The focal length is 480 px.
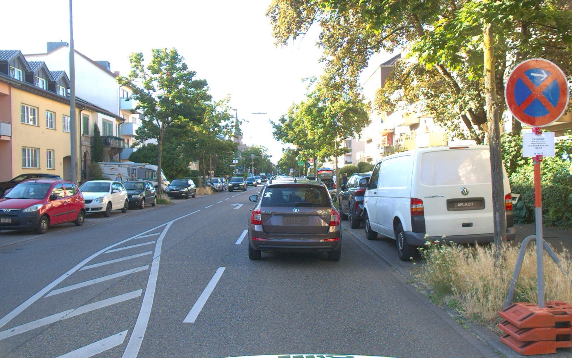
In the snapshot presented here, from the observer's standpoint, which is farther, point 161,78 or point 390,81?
point 161,78

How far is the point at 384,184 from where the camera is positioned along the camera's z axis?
10233 millimetres

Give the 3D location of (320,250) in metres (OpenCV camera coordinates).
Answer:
(0.50, 1.20, 8.18)

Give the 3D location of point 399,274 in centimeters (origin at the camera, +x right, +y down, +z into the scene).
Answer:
(176, 151, 776)

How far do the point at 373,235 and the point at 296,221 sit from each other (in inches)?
161

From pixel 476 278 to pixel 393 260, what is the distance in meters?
3.26

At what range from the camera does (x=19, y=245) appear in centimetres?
1206

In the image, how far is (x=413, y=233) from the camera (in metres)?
8.27

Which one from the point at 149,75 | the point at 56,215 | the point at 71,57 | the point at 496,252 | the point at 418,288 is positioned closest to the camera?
the point at 496,252

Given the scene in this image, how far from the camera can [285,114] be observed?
181 feet

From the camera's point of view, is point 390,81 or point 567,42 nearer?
point 567,42

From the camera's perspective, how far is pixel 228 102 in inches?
1792

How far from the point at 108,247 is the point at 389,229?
6332 millimetres

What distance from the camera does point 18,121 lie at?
3390cm

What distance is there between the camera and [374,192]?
1107 centimetres

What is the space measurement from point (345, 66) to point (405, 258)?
382 inches

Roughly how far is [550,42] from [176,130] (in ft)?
90.2

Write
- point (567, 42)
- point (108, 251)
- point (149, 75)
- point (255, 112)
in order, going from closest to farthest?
point (567, 42) < point (108, 251) < point (149, 75) < point (255, 112)

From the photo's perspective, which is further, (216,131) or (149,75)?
(216,131)

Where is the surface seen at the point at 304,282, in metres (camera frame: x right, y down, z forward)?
(0.21, 1.51, 7.21)

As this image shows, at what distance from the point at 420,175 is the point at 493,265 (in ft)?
8.75

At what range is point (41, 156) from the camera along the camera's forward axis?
37.1 metres

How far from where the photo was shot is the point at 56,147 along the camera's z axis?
39.7 metres
